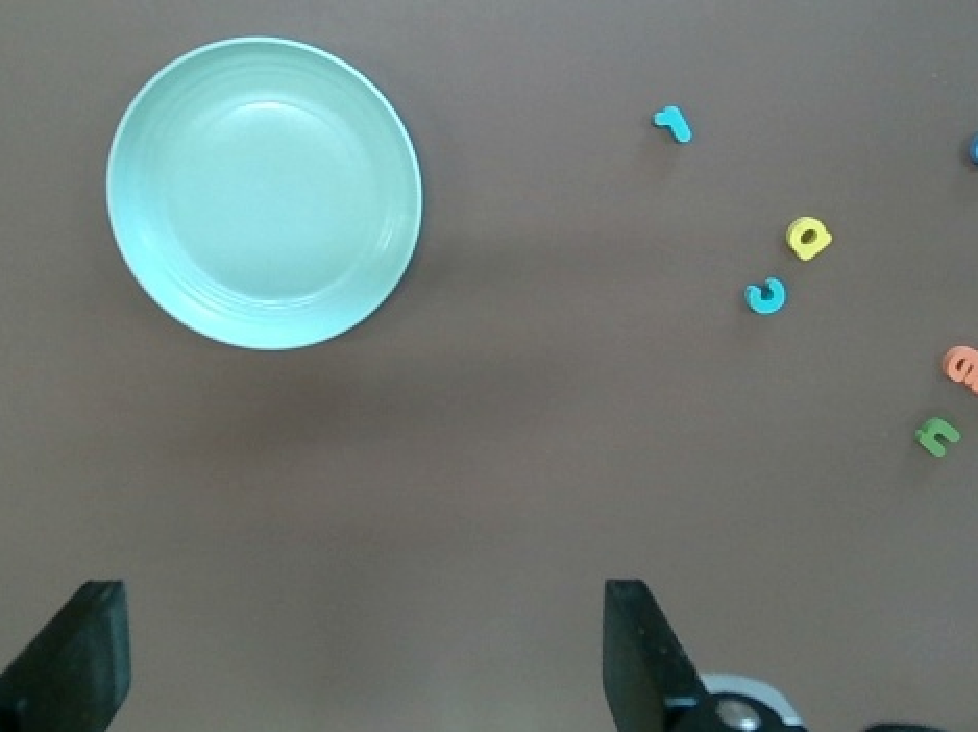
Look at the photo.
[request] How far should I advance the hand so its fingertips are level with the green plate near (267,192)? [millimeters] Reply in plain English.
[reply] Along the gripper's pointing direction, the green plate near (267,192) lies ahead of the fingertips by 373 millimeters.
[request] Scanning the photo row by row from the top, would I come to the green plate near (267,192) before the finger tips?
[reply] Yes.
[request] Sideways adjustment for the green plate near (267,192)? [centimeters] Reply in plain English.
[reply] Lining my fingers up with the green plate near (267,192) takes a sideways move of 8.9 centimeters left.
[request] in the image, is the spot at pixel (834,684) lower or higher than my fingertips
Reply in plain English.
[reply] In the image, the spot at pixel (834,684) appears lower than the fingertips.
